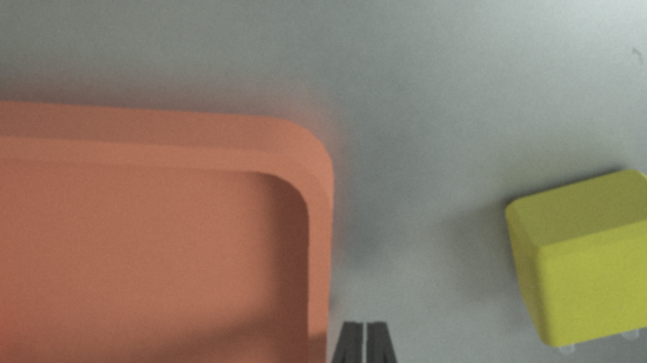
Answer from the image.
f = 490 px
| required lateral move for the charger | Right |
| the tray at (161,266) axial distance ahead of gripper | 1.2 cm |
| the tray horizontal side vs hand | Left |
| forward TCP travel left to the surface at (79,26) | 1.6 cm |
